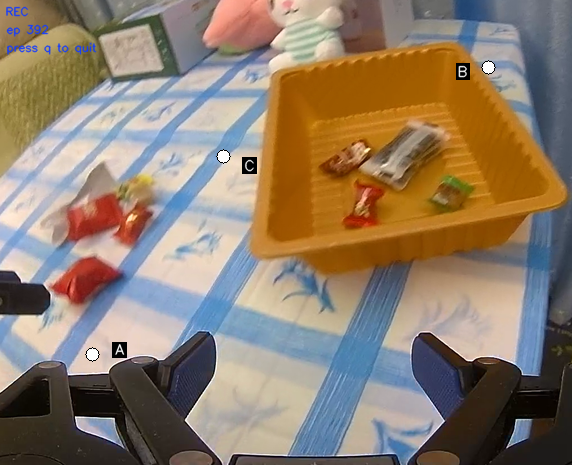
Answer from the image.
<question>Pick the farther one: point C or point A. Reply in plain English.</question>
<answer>Between point C and point A, the object deeper in the scene is point C.</answer>
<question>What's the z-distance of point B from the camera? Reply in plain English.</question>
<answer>Relative to the camera, point B sits at a depth of 49.4cm.</answer>
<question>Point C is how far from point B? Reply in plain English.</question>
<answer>The segment joining point B and point C has a length of 37.0cm.</answer>
